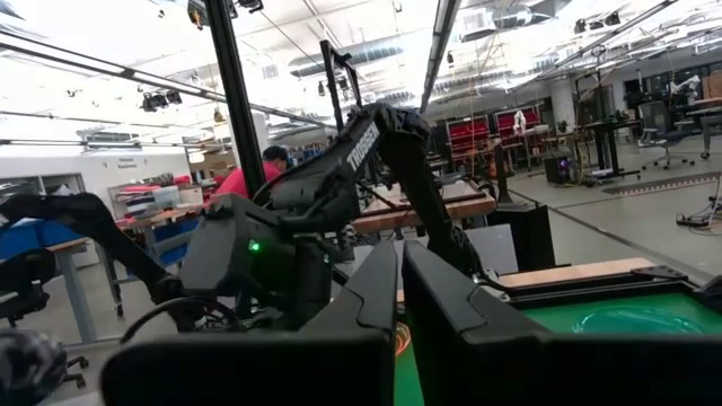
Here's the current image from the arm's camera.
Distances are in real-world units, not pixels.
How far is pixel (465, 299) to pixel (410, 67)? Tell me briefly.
5.78m

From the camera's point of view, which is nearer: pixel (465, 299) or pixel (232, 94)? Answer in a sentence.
That would be pixel (465, 299).

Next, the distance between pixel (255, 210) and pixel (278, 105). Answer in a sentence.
That's roughly 5.47m.

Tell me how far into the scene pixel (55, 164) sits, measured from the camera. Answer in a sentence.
It's 4.52m away.

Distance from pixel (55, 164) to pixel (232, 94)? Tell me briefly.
Somewhere around 5.18m.

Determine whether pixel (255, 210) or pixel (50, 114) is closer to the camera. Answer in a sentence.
Pixel (255, 210) is closer.

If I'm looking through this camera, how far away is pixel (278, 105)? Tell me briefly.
5.45m or so.

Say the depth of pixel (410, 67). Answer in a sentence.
It's 5.43m away.

